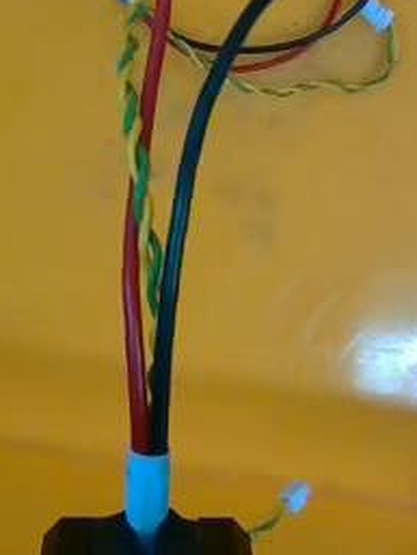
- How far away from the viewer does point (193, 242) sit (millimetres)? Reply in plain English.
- Somewhere near 262 mm.
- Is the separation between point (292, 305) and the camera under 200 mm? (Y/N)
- N
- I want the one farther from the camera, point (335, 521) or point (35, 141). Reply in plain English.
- Farther: point (335, 521)
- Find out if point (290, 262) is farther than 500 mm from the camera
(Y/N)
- N
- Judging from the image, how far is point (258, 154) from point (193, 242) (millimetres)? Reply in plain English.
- Roughly 35 mm in a straight line.
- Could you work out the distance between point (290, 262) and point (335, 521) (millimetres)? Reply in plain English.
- I get 102 mm.
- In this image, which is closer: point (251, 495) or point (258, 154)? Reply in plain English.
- That's point (258, 154).
